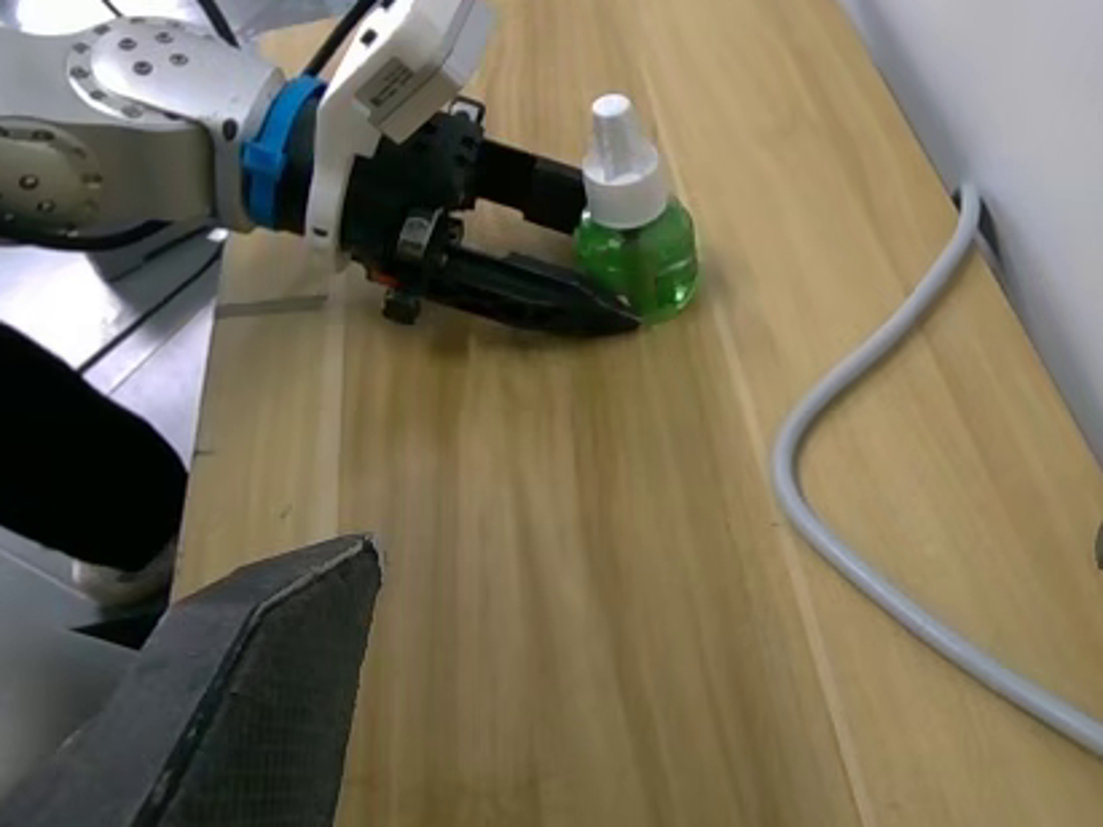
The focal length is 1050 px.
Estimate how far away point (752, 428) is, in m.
0.34
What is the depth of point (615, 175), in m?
0.35
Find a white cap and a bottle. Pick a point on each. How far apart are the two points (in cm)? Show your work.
White cap: at (623, 170), depth ≈ 34.9 cm
Bottle: at (637, 251), depth ≈ 36.4 cm
Gap across the image ≈ 2.4 cm
Depth gap = 36.4 - 34.9 = 1.5 cm
Straight-line distance = sqrt(gap across the image^2 + depth gap^2) = sqrt(2.4^2 + 1.5^2) = 2.8 cm
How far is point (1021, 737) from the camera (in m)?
0.27
